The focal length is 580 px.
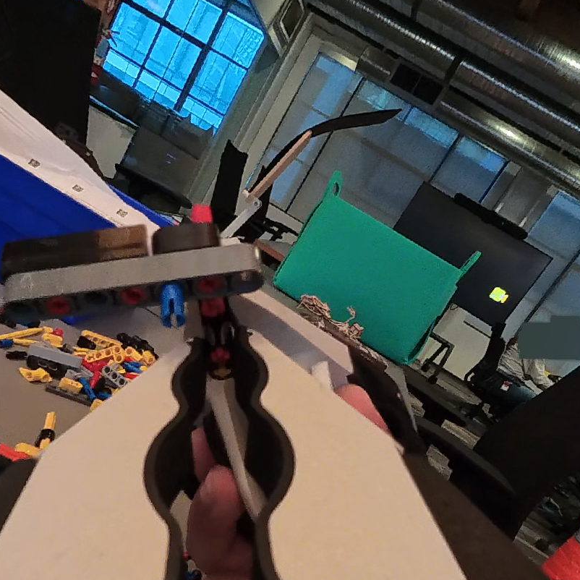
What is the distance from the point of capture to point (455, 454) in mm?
1091

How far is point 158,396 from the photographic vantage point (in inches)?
4.14

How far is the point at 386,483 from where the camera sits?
0.288ft

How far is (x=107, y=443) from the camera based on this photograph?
92mm
